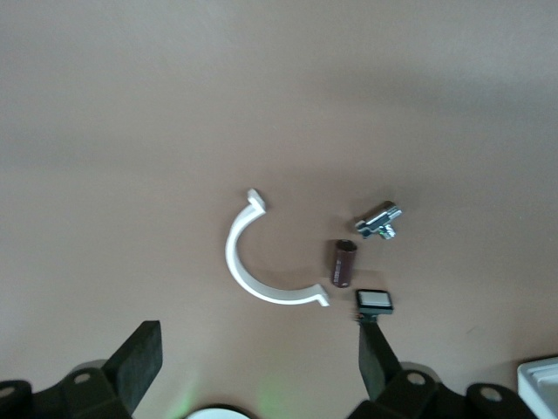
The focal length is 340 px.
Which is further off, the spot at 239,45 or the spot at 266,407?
the spot at 266,407
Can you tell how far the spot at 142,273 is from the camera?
496 mm
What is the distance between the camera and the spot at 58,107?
392 mm
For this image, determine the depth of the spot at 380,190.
429 mm
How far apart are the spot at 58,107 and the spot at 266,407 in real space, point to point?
586 mm
